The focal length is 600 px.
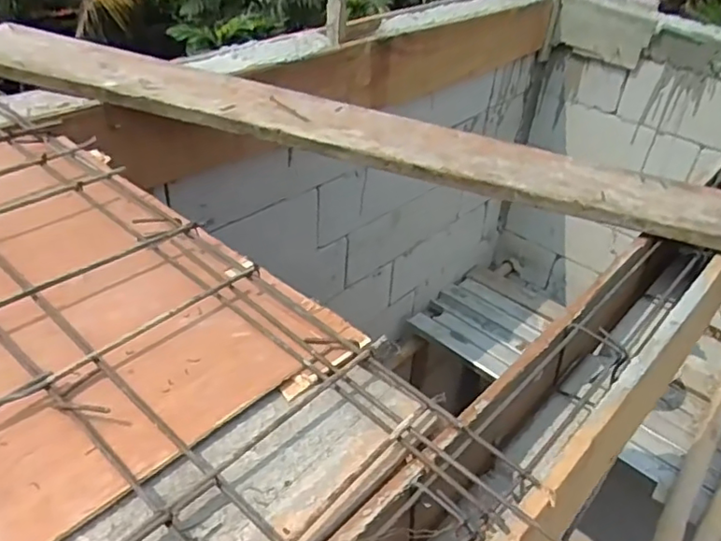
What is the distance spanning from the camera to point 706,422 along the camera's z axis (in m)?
1.969

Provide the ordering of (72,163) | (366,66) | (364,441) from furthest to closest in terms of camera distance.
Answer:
(366,66), (72,163), (364,441)

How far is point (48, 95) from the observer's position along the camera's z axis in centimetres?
107.1

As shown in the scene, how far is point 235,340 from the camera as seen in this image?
24.56 inches

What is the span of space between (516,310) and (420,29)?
1.272 m

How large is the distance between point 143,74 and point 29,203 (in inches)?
15.69

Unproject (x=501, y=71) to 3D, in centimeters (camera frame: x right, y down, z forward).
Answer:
(51.6, -71.7, 218.8)

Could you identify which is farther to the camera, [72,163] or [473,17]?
[473,17]

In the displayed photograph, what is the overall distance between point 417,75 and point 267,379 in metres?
1.367

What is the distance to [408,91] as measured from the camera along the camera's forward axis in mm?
1715

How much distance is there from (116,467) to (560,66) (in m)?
2.331

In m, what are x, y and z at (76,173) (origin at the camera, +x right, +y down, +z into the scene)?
(-0.410, -0.139, 0.908)

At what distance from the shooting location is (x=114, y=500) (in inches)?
18.91

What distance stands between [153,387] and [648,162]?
7.172 ft

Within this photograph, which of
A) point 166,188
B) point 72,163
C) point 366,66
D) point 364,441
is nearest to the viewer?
point 364,441

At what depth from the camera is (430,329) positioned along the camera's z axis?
234.1 centimetres

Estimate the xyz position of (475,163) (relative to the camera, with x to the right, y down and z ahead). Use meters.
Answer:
(0.185, -0.169, 0.953)

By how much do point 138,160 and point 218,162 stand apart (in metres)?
0.223

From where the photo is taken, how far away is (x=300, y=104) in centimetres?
106.8

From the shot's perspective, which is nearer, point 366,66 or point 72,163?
point 72,163

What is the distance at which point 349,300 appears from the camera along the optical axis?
6.438ft

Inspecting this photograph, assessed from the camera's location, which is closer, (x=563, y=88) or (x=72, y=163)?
(x=72, y=163)

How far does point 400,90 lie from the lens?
1668 millimetres
